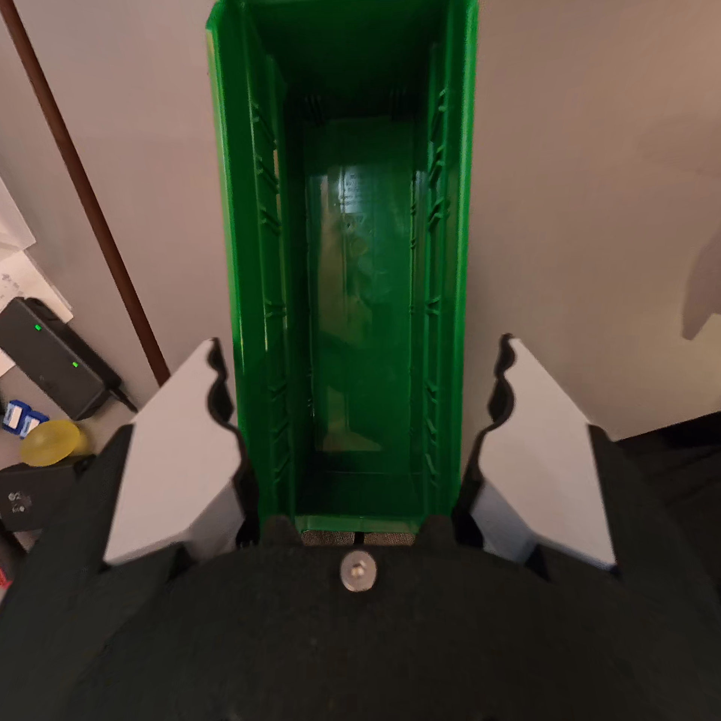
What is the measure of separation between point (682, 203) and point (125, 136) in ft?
1.772

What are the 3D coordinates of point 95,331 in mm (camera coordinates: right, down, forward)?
(-286, -31, 326)

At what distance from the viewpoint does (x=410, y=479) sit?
0.218 metres

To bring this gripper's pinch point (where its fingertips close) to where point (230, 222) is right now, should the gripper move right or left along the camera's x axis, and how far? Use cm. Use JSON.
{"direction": "left", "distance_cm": 5.6}

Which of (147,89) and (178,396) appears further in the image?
(147,89)

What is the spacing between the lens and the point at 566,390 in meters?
0.308

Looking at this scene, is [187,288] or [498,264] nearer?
[498,264]

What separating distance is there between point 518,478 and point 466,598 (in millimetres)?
30

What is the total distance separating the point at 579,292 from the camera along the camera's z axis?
11.63 inches

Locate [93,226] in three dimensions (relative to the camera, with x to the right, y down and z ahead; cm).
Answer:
(-27.8, -14.0, 31.5)

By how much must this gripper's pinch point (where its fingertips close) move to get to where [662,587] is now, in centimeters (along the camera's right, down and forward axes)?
(5.0, 5.3, -10.1)

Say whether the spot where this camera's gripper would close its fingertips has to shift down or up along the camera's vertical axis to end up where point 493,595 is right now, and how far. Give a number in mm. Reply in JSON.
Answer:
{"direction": "down", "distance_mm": 51}

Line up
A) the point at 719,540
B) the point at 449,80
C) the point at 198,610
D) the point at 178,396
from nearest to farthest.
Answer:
the point at 198,610, the point at 178,396, the point at 449,80, the point at 719,540

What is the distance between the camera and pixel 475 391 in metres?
0.314

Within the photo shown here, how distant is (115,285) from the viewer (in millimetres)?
319

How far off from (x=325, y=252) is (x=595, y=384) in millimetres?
295

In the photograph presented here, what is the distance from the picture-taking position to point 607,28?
26.6 cm

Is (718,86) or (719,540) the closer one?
(718,86)

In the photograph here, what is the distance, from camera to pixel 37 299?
0.322m

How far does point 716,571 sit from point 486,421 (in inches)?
10.94

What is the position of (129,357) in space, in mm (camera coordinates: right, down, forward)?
(-251, -3, 328)

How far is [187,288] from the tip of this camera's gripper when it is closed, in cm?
25.4

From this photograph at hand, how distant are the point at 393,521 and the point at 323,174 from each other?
0.754ft

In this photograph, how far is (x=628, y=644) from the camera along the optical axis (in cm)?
4.5

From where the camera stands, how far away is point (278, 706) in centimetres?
3.7

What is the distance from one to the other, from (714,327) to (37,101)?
701mm

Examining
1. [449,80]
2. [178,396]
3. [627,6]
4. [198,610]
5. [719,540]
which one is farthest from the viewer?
[719,540]
